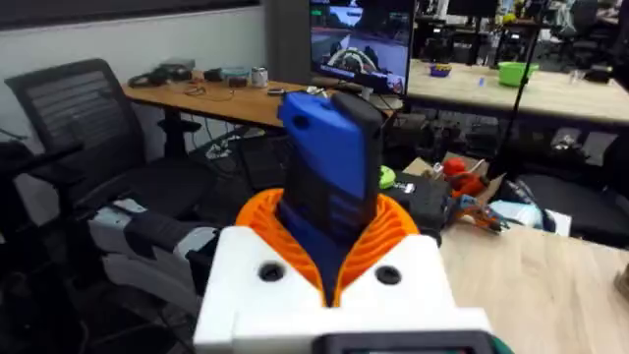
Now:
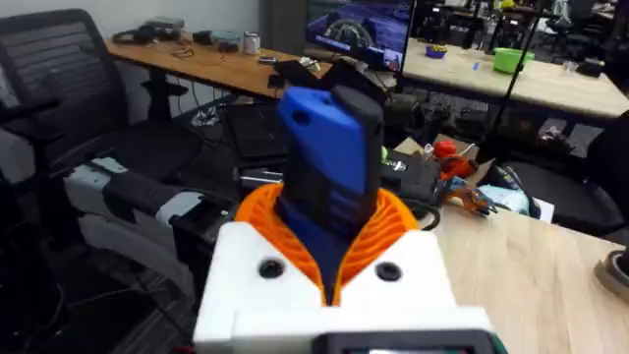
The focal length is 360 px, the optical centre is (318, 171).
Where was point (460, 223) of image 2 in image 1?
[472, 242]
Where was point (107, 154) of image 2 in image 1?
[127, 196]
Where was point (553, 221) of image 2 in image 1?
[572, 234]
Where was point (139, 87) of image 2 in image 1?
[155, 126]
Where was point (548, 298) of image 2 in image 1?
[568, 313]
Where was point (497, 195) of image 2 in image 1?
[509, 210]
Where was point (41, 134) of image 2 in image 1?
[65, 178]
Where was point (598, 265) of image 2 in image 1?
[617, 277]
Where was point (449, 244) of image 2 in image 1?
[463, 263]
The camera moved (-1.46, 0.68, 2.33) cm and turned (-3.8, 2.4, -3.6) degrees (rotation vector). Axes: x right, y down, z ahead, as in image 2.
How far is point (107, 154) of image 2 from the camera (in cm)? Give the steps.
Same point in image 1: (127, 196)
Lens distortion: small
With the camera's turn undone = (127, 196) rotated by (3.8, -2.4, 3.6) degrees = (107, 160)
Disparity in y = 160 - 154 = 6 px, too small to triangulate
Depth ≈ 49.5 cm
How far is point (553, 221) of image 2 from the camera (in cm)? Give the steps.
Same point in image 1: (572, 234)
Lens distortion: small
With the camera's turn undone = (572, 234) rotated by (3.8, -2.4, 3.6) degrees = (544, 223)
Disparity in x = 544 - 553 = -9 px, too small to triangulate
Depth ≈ 166.6 cm
